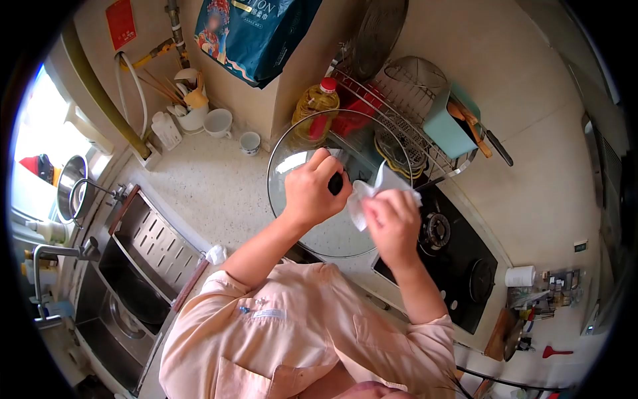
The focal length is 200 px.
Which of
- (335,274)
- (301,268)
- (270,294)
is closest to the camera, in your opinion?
(270,294)

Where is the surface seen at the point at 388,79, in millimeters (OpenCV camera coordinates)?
(199, -379, 520)

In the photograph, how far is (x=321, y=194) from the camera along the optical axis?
259 mm

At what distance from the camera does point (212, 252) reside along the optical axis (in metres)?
0.463

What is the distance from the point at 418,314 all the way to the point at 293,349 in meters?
0.241

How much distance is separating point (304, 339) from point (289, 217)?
0.557 ft

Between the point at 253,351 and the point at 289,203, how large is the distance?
0.203 metres

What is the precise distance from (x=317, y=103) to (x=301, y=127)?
0.322 ft

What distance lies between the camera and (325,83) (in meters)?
0.383

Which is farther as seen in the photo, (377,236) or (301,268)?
(301,268)

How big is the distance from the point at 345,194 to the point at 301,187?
6.4 centimetres

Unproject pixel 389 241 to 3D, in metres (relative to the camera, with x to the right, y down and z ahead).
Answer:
(0.088, 0.050, 0.257)

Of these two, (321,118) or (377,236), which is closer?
(377,236)

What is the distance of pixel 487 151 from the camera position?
321 millimetres

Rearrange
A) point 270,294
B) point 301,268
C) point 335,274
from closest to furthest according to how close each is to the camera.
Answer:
1. point 270,294
2. point 335,274
3. point 301,268

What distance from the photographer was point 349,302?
0.314 m

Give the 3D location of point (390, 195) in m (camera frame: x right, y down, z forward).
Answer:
(0.091, -0.011, 0.264)

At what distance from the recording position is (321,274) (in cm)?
40.8

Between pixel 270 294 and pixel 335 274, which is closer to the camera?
pixel 270 294

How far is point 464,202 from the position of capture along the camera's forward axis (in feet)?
2.749

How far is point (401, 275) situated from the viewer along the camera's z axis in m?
0.285

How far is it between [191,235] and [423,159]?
2.477ft

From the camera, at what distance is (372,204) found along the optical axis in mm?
270
